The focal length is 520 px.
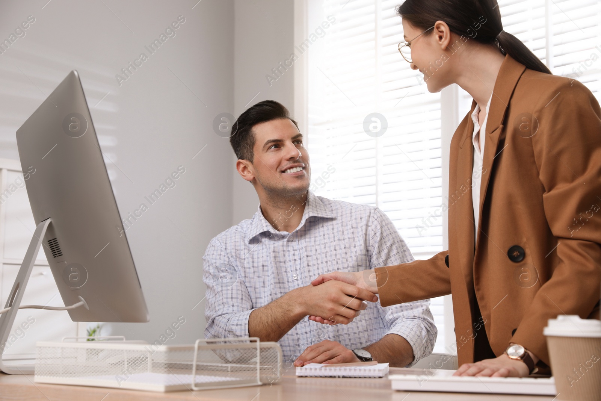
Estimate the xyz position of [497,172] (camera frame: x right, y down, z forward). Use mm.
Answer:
(426, -60, 1126)

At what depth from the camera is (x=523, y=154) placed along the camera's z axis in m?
1.08

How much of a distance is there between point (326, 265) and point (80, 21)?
210cm

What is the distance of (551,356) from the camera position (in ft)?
1.92

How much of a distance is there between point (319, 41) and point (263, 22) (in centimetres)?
47

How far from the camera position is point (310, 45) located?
12.0 feet

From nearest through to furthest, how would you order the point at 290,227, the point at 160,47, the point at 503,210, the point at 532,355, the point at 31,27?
the point at 532,355 < the point at 503,210 < the point at 290,227 < the point at 31,27 < the point at 160,47

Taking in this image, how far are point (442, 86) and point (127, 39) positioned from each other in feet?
8.04

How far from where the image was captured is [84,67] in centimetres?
294

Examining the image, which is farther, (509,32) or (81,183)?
(509,32)

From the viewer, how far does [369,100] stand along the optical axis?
3410mm

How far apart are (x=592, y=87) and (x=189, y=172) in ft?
7.94

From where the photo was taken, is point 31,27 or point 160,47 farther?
point 160,47

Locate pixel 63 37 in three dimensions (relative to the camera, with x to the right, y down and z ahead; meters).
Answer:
(-1.30, -0.89, 2.87)

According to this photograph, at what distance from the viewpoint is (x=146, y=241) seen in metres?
3.16

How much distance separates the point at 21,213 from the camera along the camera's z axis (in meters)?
2.38

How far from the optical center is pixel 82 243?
1.00m

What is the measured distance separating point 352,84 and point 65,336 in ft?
7.47

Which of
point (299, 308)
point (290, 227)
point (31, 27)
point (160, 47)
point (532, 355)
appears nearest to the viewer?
point (532, 355)

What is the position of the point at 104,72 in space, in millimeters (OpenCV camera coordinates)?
(-1144, -746, 3049)

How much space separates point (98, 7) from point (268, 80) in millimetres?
1209

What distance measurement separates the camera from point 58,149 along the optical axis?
1.01 meters

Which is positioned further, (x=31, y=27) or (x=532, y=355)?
(x=31, y=27)
